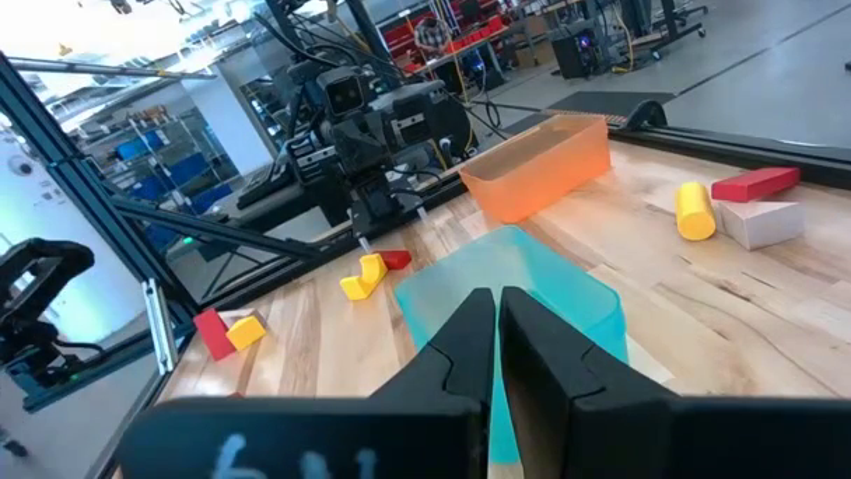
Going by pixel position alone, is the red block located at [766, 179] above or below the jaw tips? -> The red block located at [766, 179] appears above the jaw tips in the picture.
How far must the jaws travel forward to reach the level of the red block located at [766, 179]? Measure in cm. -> Something like 27.7 centimeters.
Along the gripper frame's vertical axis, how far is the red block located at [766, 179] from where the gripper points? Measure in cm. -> The gripper should go 3.9 centimeters down.
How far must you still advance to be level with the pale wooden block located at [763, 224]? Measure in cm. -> 23.4 centimeters.
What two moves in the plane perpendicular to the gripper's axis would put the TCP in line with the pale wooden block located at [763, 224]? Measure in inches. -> Go 9.0 inches right and 2.5 inches down.
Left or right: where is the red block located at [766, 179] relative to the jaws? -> It's right for the red block located at [766, 179].
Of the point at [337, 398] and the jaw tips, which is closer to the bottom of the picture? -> The point at [337, 398] is nearer the bottom of the picture than the jaw tips.
